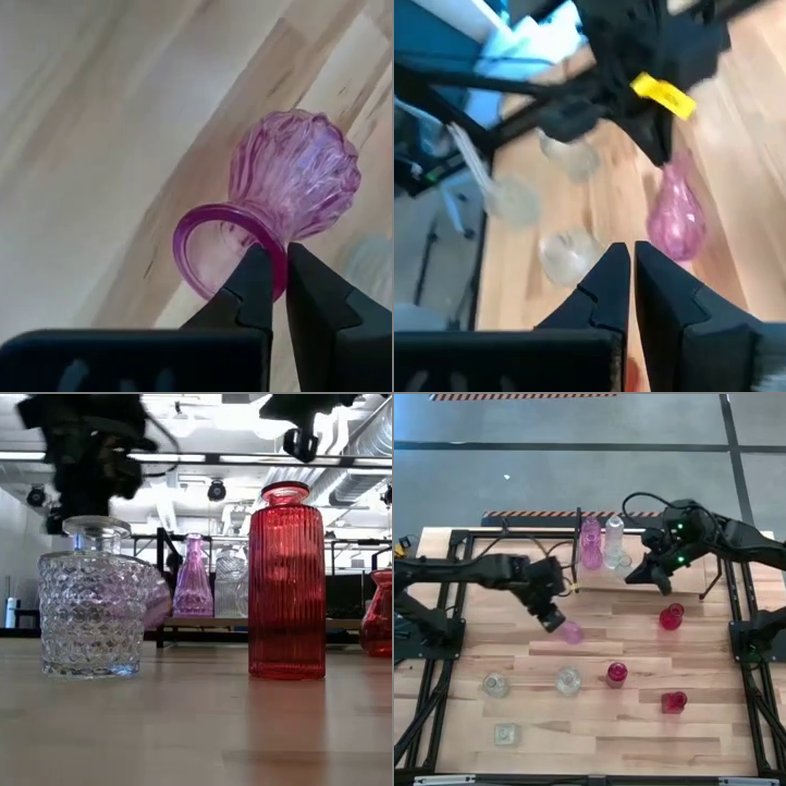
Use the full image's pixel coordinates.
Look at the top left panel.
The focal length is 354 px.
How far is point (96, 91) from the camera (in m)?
0.190
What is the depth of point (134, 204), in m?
0.205
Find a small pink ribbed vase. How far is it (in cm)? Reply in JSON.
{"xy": [296, 178], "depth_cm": 13.4}
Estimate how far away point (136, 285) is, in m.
0.211
